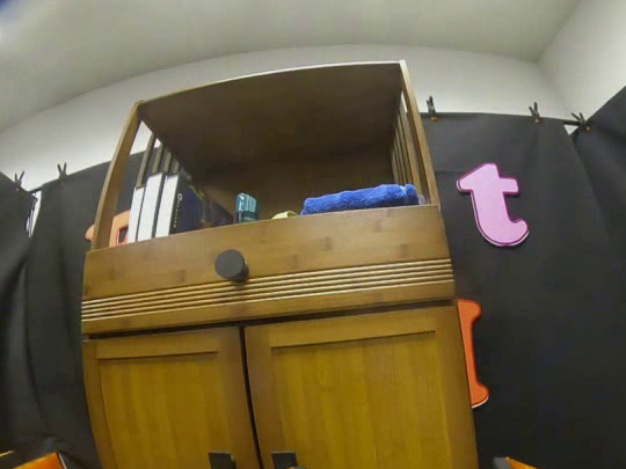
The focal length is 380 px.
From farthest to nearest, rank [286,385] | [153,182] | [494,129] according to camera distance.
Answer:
[494,129] > [153,182] > [286,385]

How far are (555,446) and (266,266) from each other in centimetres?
88.1

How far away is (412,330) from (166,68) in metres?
1.828

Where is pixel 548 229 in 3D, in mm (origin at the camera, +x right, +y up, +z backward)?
(636, 43, -872)

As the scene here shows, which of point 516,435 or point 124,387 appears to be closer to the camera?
point 124,387

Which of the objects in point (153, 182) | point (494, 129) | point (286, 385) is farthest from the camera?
point (494, 129)

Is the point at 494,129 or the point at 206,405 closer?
the point at 206,405

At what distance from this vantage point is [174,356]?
1.502 feet

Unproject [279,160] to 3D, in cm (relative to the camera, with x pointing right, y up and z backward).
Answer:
(-9.2, 22.5, -96.8)

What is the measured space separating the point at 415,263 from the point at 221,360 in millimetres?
290

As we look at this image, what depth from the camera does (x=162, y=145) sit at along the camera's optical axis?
2.839 feet

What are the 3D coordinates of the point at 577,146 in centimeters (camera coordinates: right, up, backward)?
(82.6, 38.5, -96.4)

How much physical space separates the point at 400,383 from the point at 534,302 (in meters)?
0.614

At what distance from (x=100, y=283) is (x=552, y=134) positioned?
4.219 ft

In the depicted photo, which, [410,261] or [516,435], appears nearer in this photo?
[410,261]

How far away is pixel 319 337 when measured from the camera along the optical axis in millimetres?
435

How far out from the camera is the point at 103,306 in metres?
0.481

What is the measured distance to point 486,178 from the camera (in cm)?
95.3

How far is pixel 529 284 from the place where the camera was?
82.7 centimetres

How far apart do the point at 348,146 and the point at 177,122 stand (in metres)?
0.426

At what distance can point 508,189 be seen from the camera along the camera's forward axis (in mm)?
935

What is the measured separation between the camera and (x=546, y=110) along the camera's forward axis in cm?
111.6

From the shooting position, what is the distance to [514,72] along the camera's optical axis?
128.9cm
